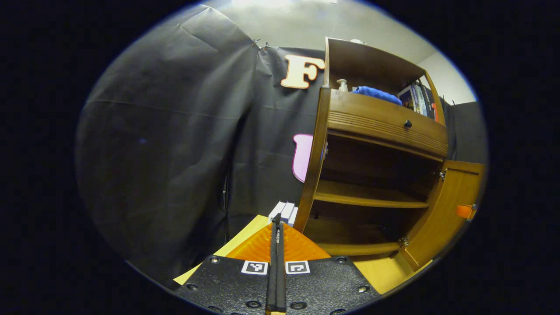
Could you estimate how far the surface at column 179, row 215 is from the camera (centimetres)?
Measured from the camera, the surface at column 179, row 215 is 38.7 cm away.

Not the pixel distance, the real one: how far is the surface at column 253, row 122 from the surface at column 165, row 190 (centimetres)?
The 3D distance between the surface at column 253, row 122 and the surface at column 165, row 190 comes to 54.2 cm.

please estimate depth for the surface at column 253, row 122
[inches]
The estimated depth of the surface at column 253, row 122 from the camera is 27.2 in.

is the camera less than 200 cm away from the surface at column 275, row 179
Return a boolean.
True

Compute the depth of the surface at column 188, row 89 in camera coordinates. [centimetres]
In camera coordinates, the surface at column 188, row 89 has a depth of 34.5 cm.

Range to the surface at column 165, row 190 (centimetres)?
Looking through the camera, the surface at column 165, row 190 is about 33.8 cm away.

